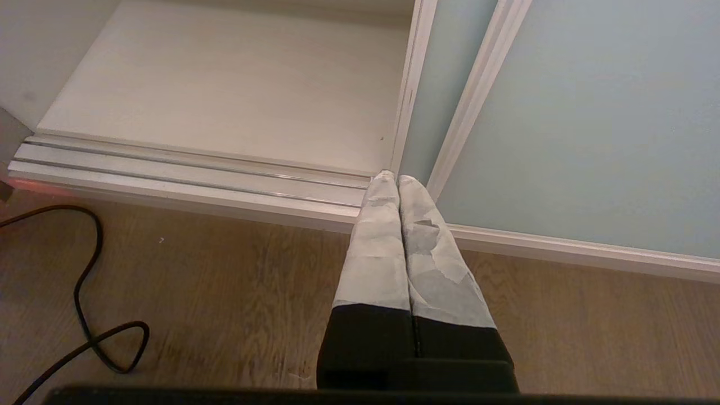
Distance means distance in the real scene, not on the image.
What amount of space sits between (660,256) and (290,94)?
0.858 metres

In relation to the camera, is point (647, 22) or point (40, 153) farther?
point (40, 153)

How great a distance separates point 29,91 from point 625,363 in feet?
4.415

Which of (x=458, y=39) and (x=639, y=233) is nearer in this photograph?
(x=458, y=39)

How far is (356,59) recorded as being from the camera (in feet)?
2.930

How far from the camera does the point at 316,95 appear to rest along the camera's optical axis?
0.841 meters

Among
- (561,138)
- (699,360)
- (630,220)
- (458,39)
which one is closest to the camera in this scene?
(458,39)

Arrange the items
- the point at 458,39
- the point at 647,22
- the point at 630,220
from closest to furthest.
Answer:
the point at 647,22 < the point at 458,39 < the point at 630,220

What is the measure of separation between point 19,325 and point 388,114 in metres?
0.841

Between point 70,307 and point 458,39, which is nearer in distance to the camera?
point 458,39

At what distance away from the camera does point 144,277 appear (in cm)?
72.8

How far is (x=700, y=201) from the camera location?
539 millimetres

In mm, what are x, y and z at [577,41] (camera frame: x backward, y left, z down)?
(-326, -198, -149)

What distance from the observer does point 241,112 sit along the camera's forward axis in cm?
81.3

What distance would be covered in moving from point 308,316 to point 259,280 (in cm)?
12.7

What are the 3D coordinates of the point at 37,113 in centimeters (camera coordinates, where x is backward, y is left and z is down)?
(-77.1, 69.9, -19.6)

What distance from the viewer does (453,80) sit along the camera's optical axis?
0.421 m

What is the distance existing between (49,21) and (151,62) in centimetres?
19.5

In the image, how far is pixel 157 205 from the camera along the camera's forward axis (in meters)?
0.788

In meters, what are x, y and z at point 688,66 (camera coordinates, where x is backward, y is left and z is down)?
(-0.338, -0.311, -0.131)

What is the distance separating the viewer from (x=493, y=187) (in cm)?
56.7

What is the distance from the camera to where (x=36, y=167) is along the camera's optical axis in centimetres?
74.3

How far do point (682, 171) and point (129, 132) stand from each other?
993 mm
